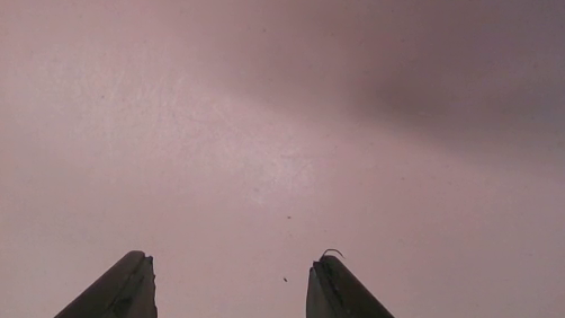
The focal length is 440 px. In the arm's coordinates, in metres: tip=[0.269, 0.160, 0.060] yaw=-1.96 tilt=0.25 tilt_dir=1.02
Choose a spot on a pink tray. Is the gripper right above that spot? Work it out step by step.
Pink tray: at (235, 65)
Where the gripper would land: (272, 172)
Offset right in the image ≈ -0.012 m
Offset up in the image ≈ 0.033 m
Image right, in the arm's axes = (cos(yaw), sin(yaw)) = (cos(-1.96), sin(-1.96)) = (-0.379, -0.925)
Image up, in the arm's axes = (-sin(yaw), cos(yaw)) = (0.925, -0.379)
Move = offset right × image right + offset up × image up = -0.012 × (-0.379, -0.925) + 0.033 × (0.925, -0.379) = (0.035, -0.001) m
New position = tip + move = (0.269, 0.160) + (0.035, -0.001) = (0.304, 0.159) m
Distance to move = √(0.035² + (-0.001)²) = 0.035 m
Lined up (within 0.02 m)? 0.035 ≥ 0.02, so no
